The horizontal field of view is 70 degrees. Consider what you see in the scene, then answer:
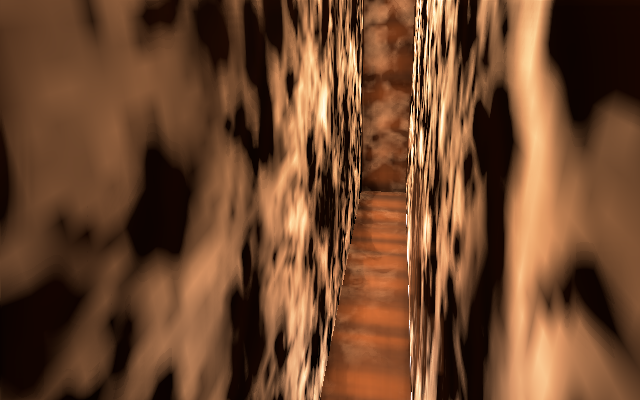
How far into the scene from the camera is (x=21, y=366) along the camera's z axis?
2.43 inches

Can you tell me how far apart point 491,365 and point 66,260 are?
3.18 inches

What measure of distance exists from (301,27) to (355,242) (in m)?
0.37

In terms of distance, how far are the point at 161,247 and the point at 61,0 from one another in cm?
5.1

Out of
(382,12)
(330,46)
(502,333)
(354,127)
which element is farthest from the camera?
(382,12)

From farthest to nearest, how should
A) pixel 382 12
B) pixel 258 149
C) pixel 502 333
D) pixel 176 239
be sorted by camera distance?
pixel 382 12 > pixel 258 149 > pixel 176 239 > pixel 502 333

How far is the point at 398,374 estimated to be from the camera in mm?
372

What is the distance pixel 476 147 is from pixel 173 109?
0.08 meters

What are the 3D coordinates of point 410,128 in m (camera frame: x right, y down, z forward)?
(0.124, -0.098, 0.622)

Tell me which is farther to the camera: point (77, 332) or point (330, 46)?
point (330, 46)

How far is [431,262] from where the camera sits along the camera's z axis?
0.23 metres

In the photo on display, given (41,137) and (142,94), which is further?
(142,94)

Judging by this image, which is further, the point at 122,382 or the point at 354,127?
the point at 354,127

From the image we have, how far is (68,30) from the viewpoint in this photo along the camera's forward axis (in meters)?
0.07

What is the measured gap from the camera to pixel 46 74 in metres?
0.06

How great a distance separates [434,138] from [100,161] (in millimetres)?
197

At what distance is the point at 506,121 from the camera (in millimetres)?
88

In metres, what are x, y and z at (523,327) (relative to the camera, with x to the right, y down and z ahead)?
(0.032, 0.020, 0.072)

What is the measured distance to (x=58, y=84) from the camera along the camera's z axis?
6.6 cm

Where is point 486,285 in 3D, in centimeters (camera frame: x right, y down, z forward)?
(3.7, 1.9, 10.0)

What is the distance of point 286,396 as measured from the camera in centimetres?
23.0

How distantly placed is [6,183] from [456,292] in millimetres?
123

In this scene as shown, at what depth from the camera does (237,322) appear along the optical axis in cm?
15.0
